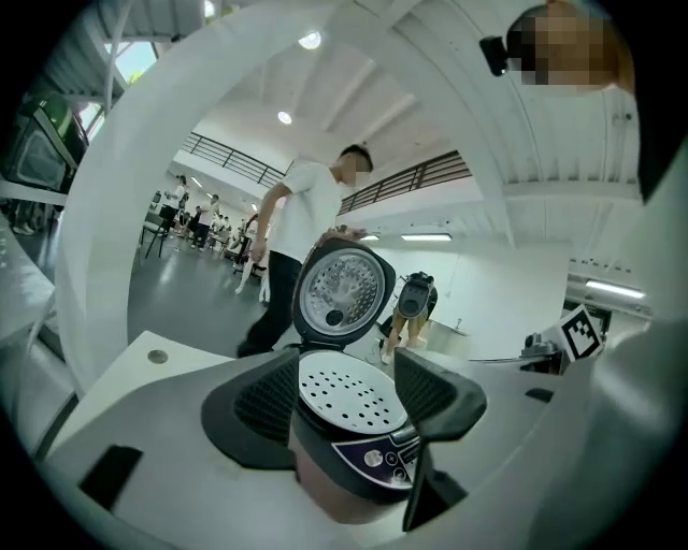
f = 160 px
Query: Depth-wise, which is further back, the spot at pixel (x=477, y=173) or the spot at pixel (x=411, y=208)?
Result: the spot at pixel (x=411, y=208)
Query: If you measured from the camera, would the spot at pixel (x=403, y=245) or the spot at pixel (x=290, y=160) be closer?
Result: the spot at pixel (x=403, y=245)
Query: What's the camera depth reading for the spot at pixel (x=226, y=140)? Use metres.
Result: approximately 3.79 m
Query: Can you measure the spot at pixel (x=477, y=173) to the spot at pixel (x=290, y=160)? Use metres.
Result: approximately 5.98 m
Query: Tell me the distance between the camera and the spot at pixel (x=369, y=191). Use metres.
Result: approximately 4.49 m
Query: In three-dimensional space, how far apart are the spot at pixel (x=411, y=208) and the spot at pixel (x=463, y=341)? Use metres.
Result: approximately 2.48 m
